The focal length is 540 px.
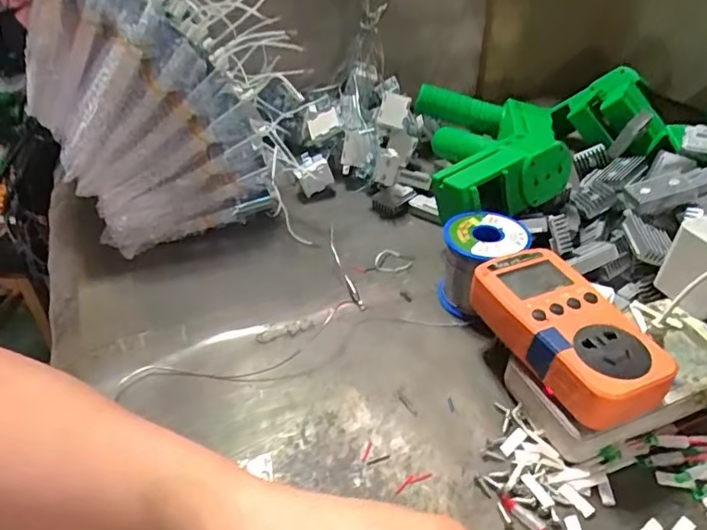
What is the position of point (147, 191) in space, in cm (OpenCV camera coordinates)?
(-18.3, -6.5, 47.9)

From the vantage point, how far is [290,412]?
14.16 inches

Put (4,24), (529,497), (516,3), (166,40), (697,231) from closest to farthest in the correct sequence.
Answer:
(529,497)
(697,231)
(166,40)
(516,3)
(4,24)

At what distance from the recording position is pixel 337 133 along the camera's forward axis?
1.902ft

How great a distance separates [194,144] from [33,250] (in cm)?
44.1

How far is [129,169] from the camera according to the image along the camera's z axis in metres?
0.465

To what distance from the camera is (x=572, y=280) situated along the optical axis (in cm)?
35.9

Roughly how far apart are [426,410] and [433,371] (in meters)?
0.034

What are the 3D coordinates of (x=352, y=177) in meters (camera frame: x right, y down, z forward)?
(-0.002, -0.098, 0.604)

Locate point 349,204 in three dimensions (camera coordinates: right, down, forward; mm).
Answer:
(-4, -64, 568)

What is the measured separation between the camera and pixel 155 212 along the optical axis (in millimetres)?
492

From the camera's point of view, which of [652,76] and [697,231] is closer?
[697,231]

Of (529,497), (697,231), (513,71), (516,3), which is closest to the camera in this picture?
(529,497)

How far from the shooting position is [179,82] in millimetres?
442

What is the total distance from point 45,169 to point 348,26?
0.419 metres

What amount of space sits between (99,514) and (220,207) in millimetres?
357

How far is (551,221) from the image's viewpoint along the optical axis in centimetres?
44.8

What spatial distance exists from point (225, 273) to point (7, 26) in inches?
74.31

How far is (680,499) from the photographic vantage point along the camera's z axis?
309 millimetres

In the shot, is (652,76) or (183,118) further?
(652,76)

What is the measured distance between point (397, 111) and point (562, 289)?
0.303 metres

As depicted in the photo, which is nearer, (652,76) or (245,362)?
(245,362)

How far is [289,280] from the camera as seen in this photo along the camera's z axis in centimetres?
47.4
